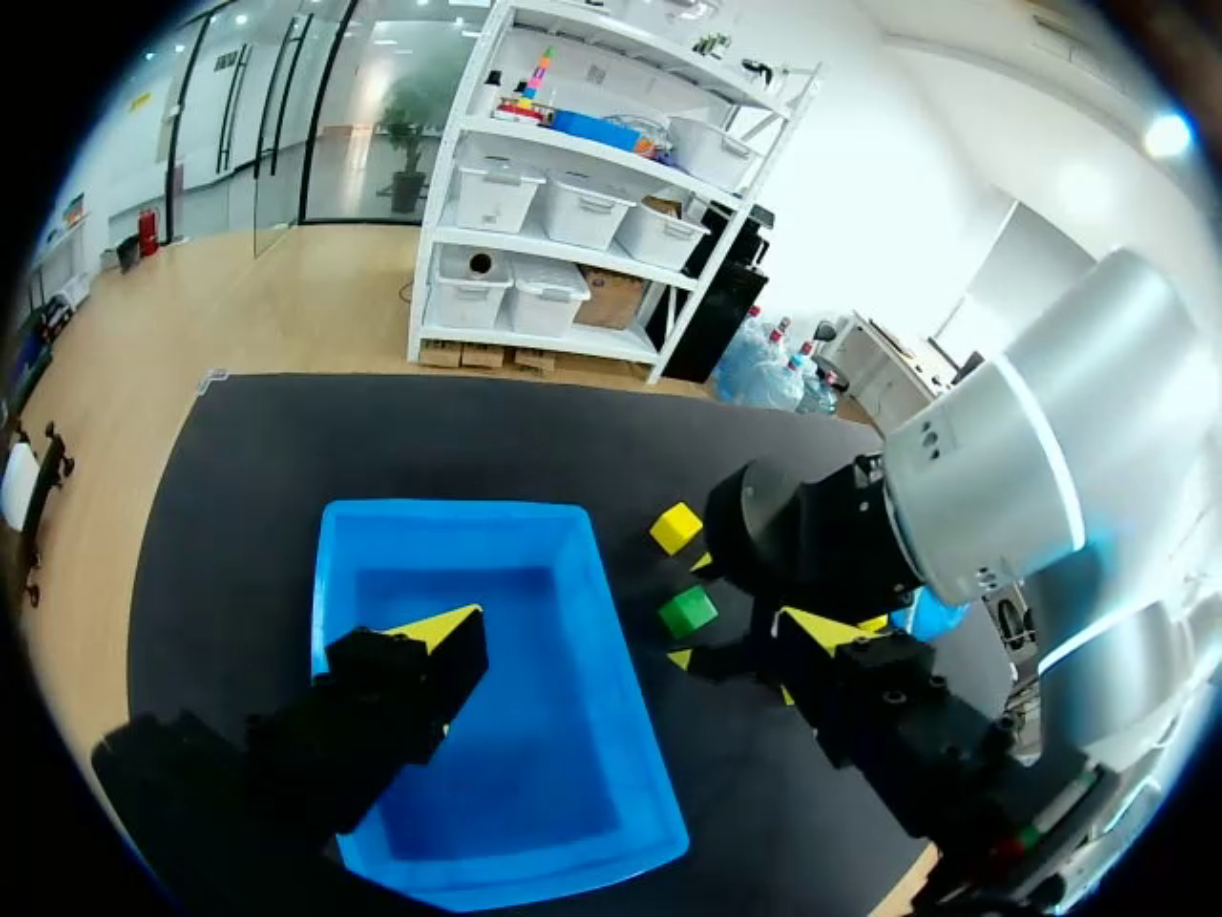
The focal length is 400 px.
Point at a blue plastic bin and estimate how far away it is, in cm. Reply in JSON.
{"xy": [541, 801], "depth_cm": 18.4}
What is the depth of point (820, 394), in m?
1.790
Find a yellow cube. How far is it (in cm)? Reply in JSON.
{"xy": [676, 526], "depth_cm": 34.8}
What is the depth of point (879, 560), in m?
0.159
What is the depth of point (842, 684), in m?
0.067
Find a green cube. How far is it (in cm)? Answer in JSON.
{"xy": [690, 610], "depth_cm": 29.4}
